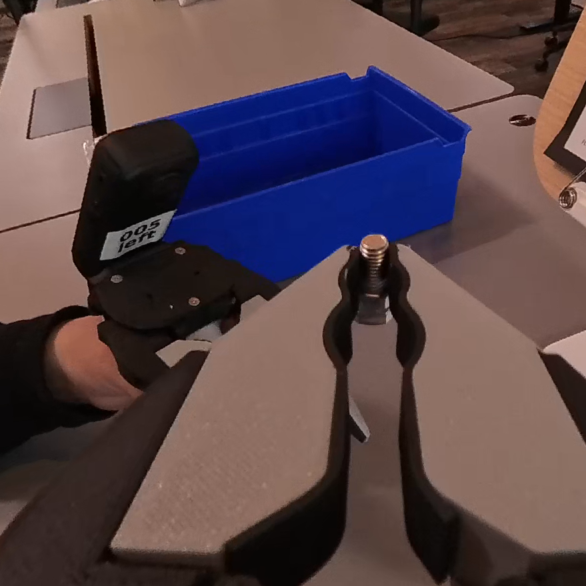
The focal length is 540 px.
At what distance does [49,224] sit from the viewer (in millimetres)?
676

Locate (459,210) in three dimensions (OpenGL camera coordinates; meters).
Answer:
(0.181, 0.089, -0.554)

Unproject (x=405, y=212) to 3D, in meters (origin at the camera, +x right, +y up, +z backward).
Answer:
(0.112, 0.079, -0.510)

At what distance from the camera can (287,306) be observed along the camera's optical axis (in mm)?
109

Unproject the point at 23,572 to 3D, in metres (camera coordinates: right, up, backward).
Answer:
(-0.030, -0.032, -0.067)

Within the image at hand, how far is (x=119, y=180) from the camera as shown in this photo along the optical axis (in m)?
0.251

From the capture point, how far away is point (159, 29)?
129.1cm

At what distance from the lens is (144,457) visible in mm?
79

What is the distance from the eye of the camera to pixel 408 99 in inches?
22.21

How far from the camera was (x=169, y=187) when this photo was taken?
0.910 ft

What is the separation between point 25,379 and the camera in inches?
14.25

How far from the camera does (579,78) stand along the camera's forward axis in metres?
0.299
